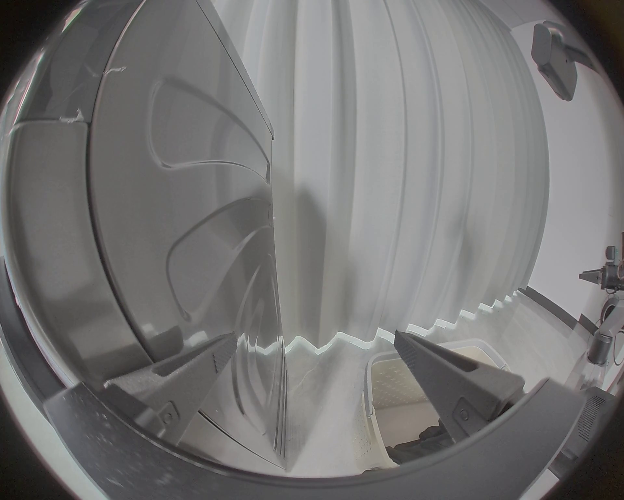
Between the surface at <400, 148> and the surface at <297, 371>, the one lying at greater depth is the surface at <297, 371>.
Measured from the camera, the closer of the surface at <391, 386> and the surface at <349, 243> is the surface at <391, 386>.
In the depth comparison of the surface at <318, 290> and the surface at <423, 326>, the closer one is the surface at <318, 290>.
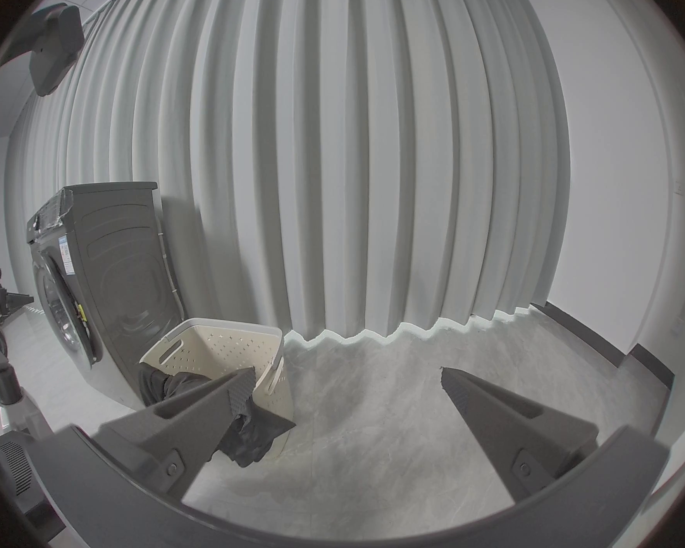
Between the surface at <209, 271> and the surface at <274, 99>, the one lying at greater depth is the surface at <209, 271>.
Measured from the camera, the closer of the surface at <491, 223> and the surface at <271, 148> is the surface at <271, 148>.
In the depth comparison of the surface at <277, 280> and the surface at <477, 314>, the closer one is the surface at <277, 280>.
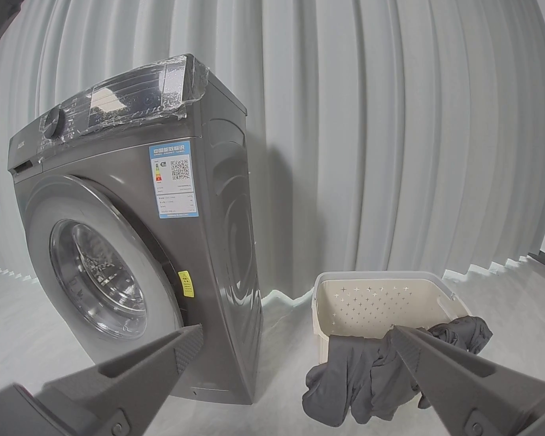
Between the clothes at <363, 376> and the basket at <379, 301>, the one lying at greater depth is the basket.
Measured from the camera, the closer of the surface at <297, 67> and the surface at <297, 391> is the surface at <297, 391>.
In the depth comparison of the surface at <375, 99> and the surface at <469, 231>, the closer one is the surface at <375, 99>.
